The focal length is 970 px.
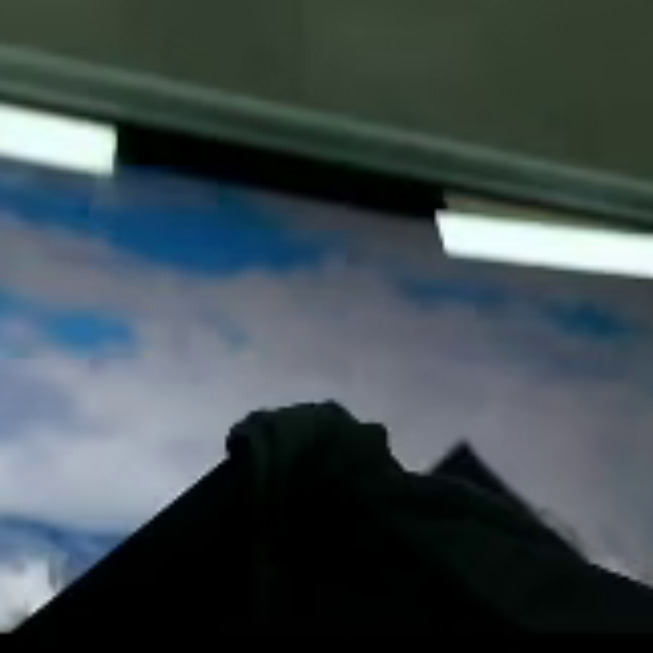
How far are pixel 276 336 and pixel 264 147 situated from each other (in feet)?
0.769

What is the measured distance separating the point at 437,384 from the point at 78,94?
1.537 feet

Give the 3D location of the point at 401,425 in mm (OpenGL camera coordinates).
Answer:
(67, -89, -882)

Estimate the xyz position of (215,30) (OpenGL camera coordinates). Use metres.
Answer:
(-0.113, 0.305, -0.984)

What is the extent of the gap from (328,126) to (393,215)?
0.119 m

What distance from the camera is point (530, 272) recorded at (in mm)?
1030

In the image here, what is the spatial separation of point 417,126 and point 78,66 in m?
0.365

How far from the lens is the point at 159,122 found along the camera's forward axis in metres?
0.995

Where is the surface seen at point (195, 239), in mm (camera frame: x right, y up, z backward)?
(-126, 84, -928)

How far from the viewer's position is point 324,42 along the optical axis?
1.002 metres

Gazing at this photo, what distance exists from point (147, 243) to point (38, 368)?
0.563ft

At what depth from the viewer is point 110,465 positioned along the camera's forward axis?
30.73 inches

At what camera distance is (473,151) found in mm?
1071

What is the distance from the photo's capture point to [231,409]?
0.839 m

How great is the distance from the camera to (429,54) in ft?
3.341

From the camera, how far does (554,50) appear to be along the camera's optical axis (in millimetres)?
1027

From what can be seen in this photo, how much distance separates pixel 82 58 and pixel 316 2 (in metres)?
0.247

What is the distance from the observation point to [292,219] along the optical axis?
976mm
